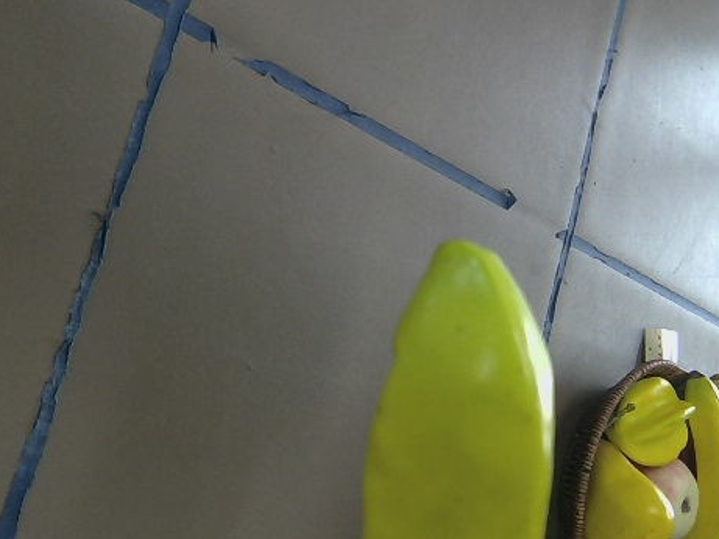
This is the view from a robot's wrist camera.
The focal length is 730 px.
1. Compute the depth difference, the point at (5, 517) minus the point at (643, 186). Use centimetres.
-37.6
